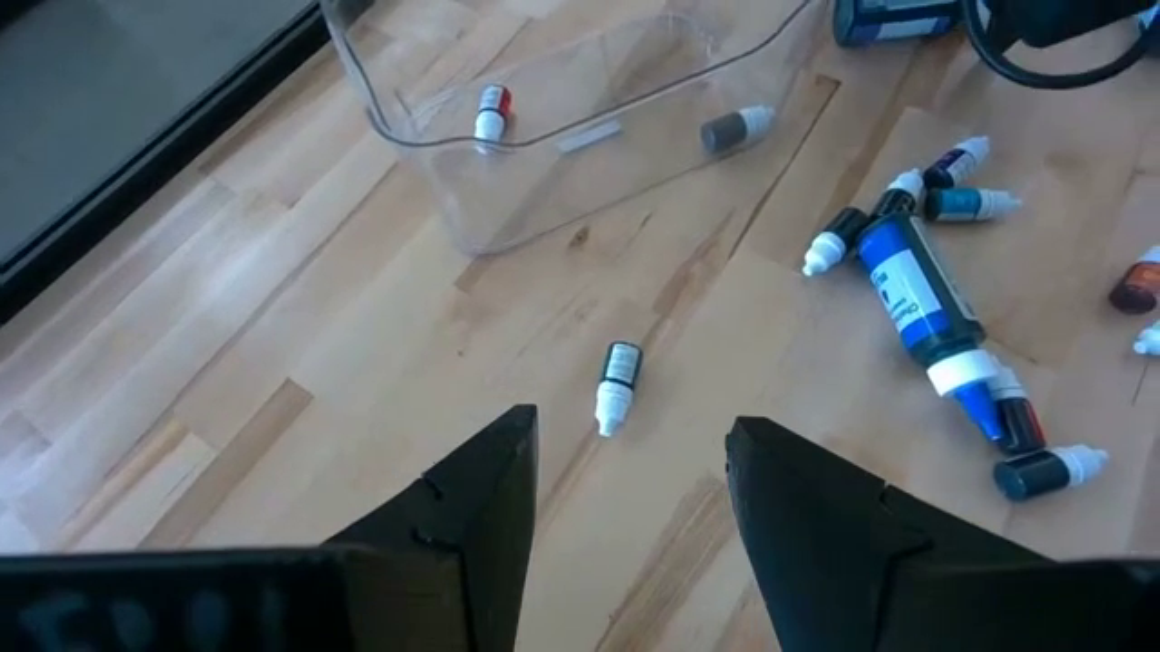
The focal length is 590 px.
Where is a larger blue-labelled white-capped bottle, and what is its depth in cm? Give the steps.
Position in the image: (932, 316)
Opposite edges: (876, 219), (1002, 438)
Apparent size = √((1002 - 876)² + (438 - 219)²) = 253 px
Real size ≈ 12.3 cm
Depth = focal length × real size / apparent size = 590 × 12.3 / 253 = 28.7 cm
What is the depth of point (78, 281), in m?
0.373
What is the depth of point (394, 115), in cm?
41.6
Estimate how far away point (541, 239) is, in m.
0.359
